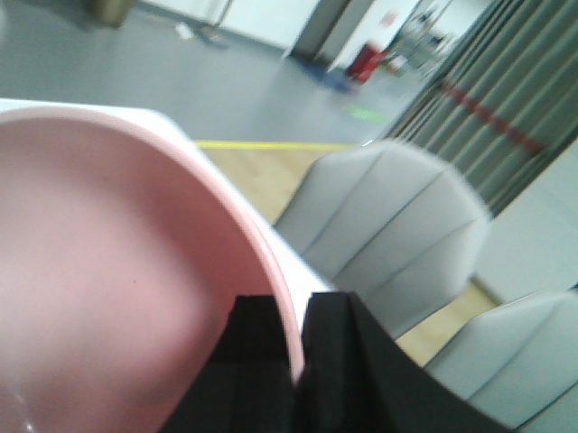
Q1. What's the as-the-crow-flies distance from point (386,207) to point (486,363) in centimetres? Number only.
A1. 43.3

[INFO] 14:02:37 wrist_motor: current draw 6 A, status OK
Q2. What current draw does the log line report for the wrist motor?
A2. 6 A

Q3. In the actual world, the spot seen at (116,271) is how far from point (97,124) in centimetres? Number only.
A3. 6.3

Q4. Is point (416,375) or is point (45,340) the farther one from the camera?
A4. point (45,340)

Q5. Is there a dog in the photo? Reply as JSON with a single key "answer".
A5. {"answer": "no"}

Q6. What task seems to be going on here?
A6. A robot gripper seems to be handling or reaching for a smooth pink object.

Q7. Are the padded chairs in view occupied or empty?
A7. The chairs in view appear to be empty.

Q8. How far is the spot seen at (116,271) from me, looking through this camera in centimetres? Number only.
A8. 16.1

